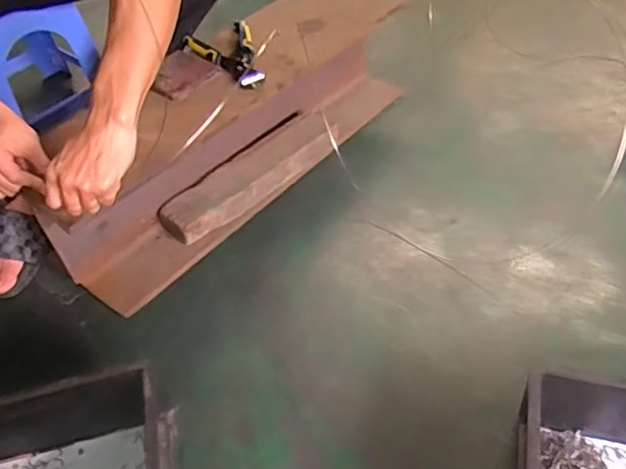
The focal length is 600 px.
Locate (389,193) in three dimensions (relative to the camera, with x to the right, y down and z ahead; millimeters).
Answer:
(127, -67, 999)

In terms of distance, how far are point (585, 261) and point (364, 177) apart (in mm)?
370

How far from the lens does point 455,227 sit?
0.956 m

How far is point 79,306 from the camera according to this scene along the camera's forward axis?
912mm

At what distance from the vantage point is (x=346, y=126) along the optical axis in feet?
3.850

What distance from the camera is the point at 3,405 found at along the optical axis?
2.165 ft

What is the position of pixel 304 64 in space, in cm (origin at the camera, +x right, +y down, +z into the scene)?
(-1.4, -27.8, 98.5)

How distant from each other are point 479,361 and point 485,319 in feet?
0.223

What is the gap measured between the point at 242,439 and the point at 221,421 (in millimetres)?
35

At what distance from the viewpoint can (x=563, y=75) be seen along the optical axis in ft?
4.158

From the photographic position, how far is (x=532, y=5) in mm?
1530

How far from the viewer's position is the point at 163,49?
689 mm

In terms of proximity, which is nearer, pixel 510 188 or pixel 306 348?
pixel 306 348

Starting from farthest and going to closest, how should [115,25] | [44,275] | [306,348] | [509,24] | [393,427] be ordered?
[509,24]
[44,275]
[306,348]
[393,427]
[115,25]

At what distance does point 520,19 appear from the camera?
146.8 cm

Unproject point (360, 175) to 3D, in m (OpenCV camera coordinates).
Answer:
(0.082, -0.100, 1.030)

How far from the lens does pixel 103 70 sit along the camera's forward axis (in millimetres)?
659

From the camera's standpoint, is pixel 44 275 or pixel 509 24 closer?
pixel 44 275

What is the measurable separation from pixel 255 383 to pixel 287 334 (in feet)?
0.285

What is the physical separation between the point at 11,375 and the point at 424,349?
1.947 ft

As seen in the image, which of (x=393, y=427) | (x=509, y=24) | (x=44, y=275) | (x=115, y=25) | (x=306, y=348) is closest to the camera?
(x=115, y=25)

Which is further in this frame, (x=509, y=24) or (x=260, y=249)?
(x=509, y=24)

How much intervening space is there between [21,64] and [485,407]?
1158 mm
